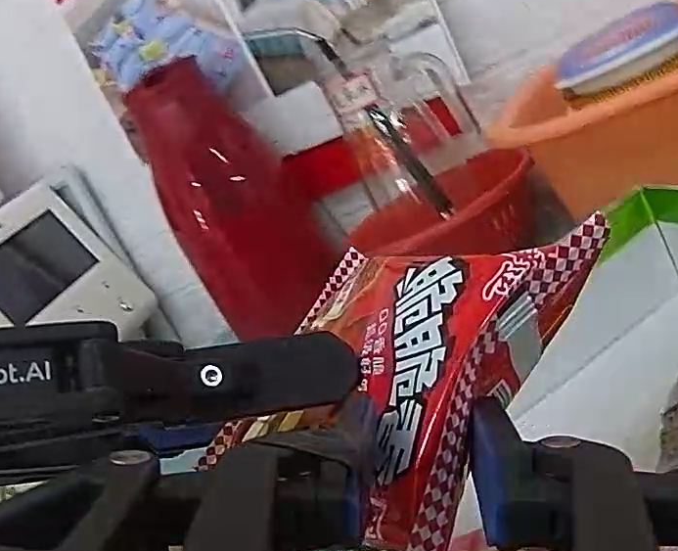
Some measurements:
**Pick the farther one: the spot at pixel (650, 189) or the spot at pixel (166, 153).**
The spot at pixel (166, 153)

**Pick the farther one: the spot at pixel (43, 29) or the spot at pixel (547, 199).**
The spot at pixel (43, 29)

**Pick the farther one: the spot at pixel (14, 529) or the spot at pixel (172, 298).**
The spot at pixel (172, 298)

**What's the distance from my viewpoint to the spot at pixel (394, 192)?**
65.9 centimeters

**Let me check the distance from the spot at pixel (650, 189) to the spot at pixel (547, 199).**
28.5 centimeters

